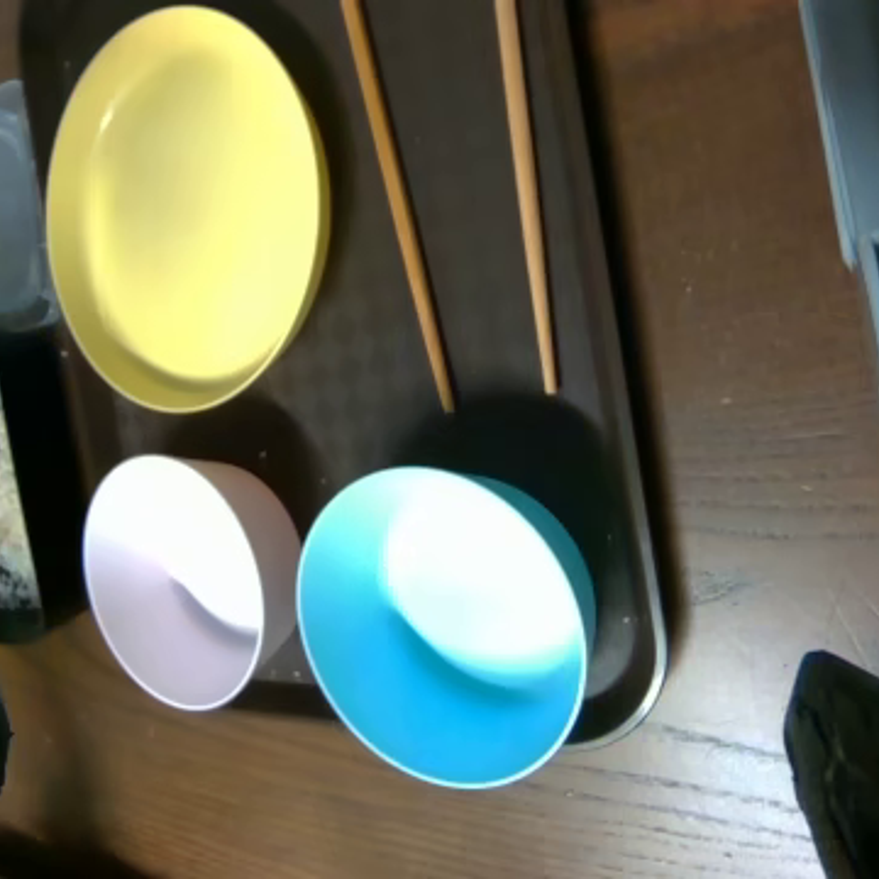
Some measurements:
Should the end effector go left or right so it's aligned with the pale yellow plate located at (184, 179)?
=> left
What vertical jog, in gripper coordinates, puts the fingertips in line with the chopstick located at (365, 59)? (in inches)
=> 3.0 in up
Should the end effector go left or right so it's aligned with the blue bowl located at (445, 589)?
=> right
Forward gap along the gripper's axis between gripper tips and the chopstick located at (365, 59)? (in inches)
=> about 11.1 in
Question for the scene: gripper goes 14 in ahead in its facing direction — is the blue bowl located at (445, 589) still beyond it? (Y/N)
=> N
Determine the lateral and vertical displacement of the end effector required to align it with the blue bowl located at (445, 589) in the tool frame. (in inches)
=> 1.0 in right, then 4.9 in down
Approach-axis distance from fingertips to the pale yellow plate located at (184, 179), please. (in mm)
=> about 327 mm
